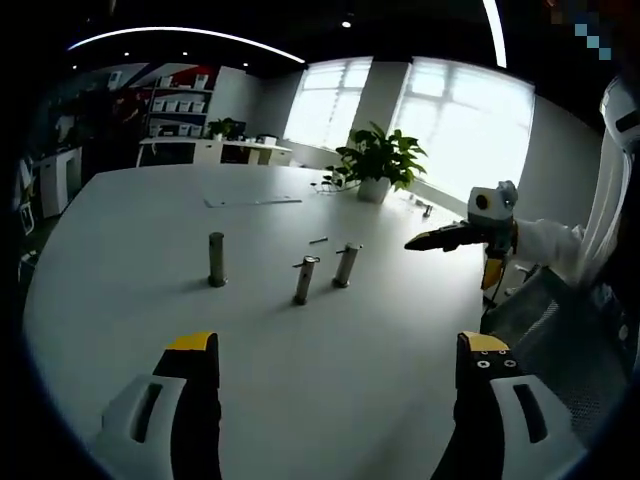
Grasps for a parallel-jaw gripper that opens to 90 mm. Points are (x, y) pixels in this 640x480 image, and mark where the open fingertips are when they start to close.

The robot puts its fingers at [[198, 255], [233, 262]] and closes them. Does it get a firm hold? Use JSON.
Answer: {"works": true}

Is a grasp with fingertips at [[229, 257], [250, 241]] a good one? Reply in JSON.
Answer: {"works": false, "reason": "finger_hits_object"}

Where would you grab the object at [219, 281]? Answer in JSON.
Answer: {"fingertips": [[199, 263], [232, 252]]}

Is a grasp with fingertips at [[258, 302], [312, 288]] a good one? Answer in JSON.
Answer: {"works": false, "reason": "slips"}

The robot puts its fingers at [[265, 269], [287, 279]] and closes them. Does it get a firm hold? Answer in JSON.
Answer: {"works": false, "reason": "finger_hits_object"}

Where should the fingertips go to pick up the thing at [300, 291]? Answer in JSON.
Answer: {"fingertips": [[296, 273], [311, 289]]}

